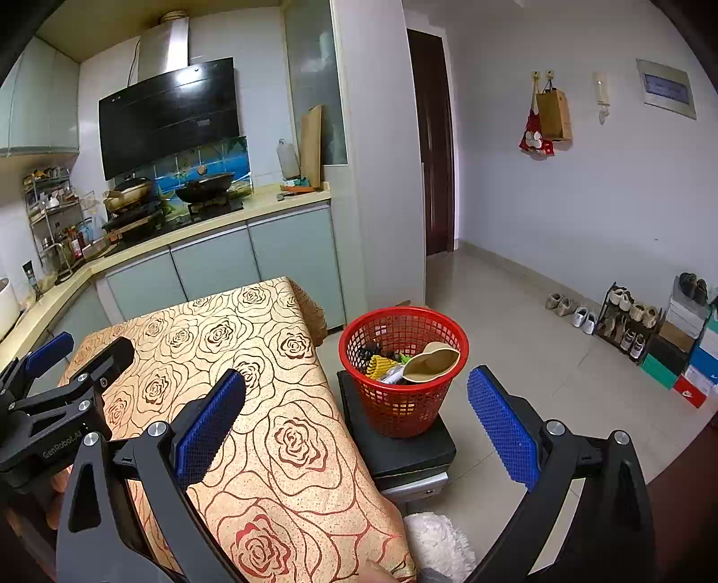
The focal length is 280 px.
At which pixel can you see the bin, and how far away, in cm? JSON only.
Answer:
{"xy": [404, 371], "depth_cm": 41.2}

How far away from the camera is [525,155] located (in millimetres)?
1484

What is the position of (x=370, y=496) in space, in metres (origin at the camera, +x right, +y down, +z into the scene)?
(0.013, 0.196, 0.217)

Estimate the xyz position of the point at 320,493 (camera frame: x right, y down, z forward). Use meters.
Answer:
(-0.036, 0.198, 0.222)

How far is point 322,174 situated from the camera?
1.189 m

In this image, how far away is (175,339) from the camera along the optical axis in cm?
47.0

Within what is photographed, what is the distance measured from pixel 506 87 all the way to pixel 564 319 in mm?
1651

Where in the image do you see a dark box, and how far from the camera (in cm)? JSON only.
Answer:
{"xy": [400, 449], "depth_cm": 43.7}

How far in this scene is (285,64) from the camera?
47.65 inches

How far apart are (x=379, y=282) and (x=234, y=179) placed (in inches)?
42.26

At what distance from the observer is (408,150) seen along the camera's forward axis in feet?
3.160

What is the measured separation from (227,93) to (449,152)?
176.8 centimetres

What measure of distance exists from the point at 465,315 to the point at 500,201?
1018mm

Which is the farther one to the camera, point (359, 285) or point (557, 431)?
point (359, 285)

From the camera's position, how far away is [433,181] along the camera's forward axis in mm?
2105

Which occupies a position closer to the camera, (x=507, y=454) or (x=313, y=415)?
(x=507, y=454)

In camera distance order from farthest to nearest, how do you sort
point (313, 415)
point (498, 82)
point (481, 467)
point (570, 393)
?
1. point (498, 82)
2. point (570, 393)
3. point (481, 467)
4. point (313, 415)

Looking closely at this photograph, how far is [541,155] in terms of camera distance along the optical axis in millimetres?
1368

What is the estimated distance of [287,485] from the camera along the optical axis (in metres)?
0.230

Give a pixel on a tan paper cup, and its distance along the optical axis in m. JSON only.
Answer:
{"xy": [431, 363], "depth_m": 0.415}
